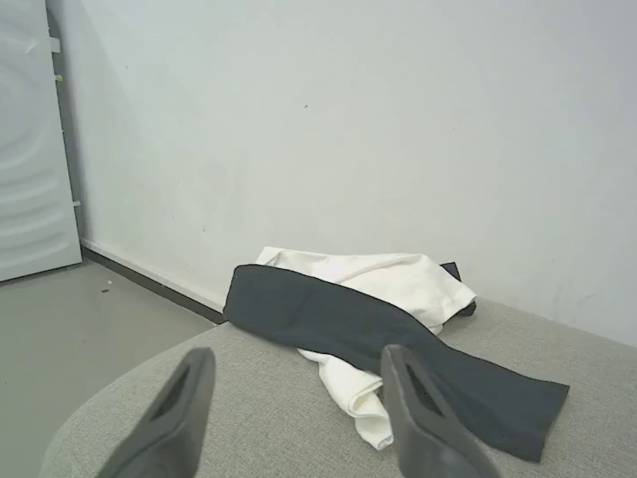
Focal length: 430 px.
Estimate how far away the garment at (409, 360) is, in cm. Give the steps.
True size ≈ 33.6 cm
Edges: (232, 278), (550, 426)
Apparent size = √((550 - 232)² + (426 - 278)²) = 351 px
Depth = focal length · true size / apparent size = 430 · 33.6 / 351 = 41.2 cm
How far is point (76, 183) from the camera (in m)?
1.392
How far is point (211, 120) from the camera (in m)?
0.946
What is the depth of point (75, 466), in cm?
31.8
